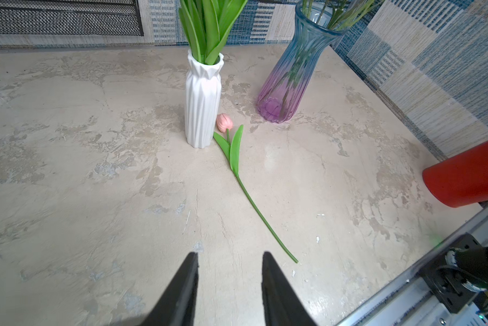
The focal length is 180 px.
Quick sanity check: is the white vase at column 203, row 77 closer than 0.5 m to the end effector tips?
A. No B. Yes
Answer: B.
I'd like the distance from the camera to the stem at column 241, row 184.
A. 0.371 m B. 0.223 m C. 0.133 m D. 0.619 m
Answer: A.
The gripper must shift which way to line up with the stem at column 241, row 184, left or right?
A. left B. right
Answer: B.
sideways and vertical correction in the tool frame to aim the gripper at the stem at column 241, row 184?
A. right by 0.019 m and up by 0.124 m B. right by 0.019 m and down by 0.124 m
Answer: B.
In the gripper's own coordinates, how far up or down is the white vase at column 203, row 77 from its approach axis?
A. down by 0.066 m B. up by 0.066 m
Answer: B.
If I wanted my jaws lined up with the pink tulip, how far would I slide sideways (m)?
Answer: left by 0.016 m
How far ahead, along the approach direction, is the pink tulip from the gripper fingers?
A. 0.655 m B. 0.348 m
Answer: B.
